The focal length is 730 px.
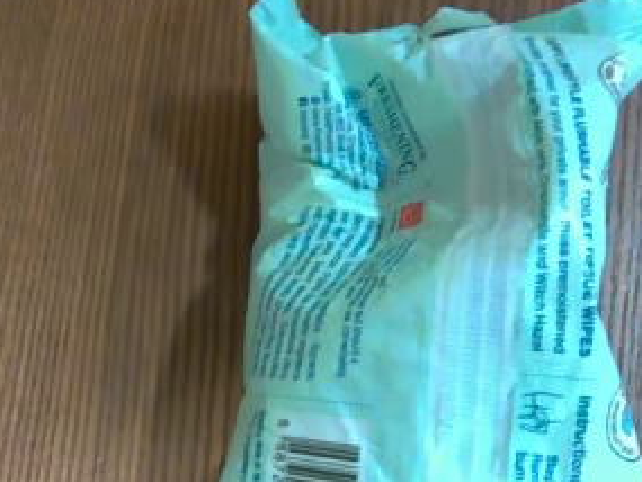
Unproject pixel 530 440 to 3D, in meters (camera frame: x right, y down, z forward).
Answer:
(0.031, 0.030, 0.115)

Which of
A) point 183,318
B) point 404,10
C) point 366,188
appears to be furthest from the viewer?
point 404,10

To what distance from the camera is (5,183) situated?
168 mm

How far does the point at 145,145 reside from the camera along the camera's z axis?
17.2cm

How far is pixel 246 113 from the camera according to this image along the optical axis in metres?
0.175

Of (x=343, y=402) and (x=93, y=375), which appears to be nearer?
(x=343, y=402)

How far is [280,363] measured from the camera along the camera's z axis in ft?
0.403

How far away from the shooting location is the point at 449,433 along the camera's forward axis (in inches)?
4.49

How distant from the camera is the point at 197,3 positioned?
0.183 m

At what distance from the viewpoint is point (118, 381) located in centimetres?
15.5

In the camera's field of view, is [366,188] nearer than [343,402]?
No

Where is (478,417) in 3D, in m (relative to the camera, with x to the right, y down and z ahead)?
(0.023, 0.027, 0.115)

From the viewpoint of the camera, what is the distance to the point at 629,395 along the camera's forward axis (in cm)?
15.8

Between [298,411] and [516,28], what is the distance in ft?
0.255

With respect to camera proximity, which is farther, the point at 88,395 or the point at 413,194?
the point at 88,395

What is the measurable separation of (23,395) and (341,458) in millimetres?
79

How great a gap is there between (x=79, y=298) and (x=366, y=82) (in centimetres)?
7.8

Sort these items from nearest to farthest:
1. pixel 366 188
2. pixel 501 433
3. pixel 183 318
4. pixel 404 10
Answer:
pixel 501 433, pixel 366 188, pixel 183 318, pixel 404 10

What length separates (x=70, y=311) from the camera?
0.524ft

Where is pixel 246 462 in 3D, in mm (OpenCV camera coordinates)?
(-12, 37, 120)

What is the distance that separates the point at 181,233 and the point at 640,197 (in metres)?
0.100

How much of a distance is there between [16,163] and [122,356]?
0.182ft
